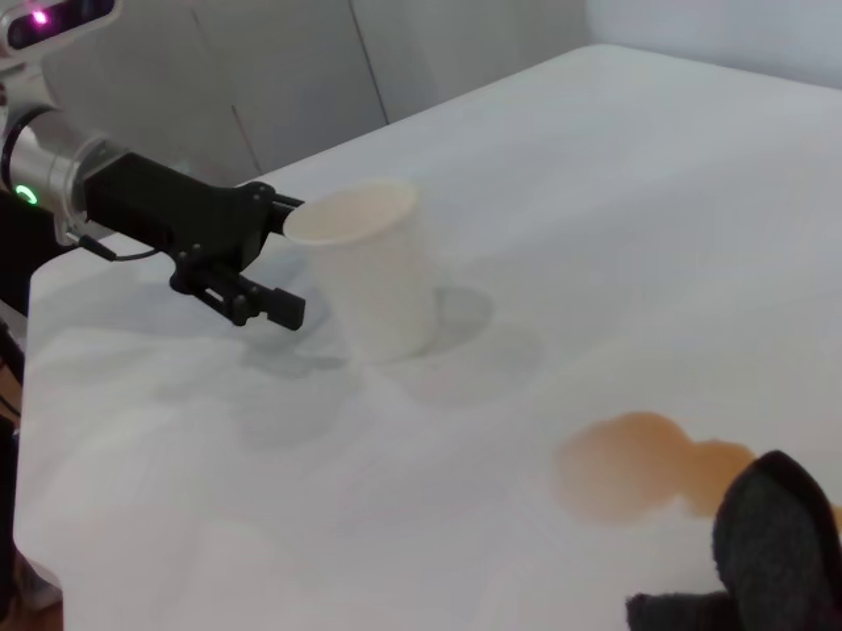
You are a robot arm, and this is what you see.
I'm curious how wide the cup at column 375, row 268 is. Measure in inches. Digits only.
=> 2.4
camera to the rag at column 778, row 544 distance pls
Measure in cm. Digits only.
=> 23.3
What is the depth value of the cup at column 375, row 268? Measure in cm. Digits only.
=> 40.2
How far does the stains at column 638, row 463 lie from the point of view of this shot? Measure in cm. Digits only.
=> 33.0
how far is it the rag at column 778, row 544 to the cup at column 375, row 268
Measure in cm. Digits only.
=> 23.1
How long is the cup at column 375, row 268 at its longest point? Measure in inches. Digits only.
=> 4.0
